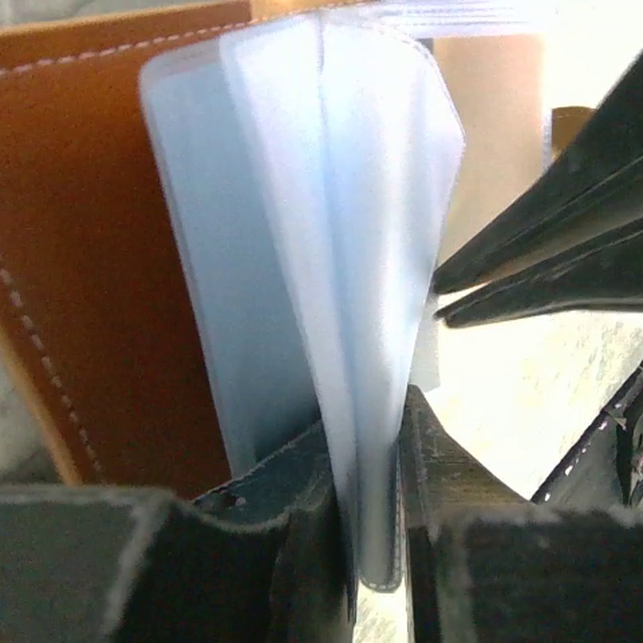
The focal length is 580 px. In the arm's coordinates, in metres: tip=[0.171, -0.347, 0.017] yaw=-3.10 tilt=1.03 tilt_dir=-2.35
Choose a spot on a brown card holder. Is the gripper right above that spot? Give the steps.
Brown card holder: at (3, 106)
Going straight down, the gripper lands at: (370, 389)
Offset right in the picture ≈ -0.075 m
Offset up in the picture ≈ 0.063 m
Picture right, in the arm's axes = (cos(yaw), sin(yaw)) = (cos(-3.10), sin(-3.10)) = (-0.999, -0.042)
Picture up, in the arm's axes = (-sin(yaw), cos(yaw)) = (0.042, -0.999)
Move = offset right × picture right + offset up × picture up = -0.075 × (-0.999, -0.042) + 0.063 × (0.042, -0.999) = (0.078, -0.060) m
Goal = tip + move = (0.171, -0.347) + (0.078, -0.060) = (0.249, -0.407) m
Length of the move = √(0.078² + (-0.060)²) = 0.098 m
Lined up (within 0.02 m)? 0.098 ≥ 0.02, so no
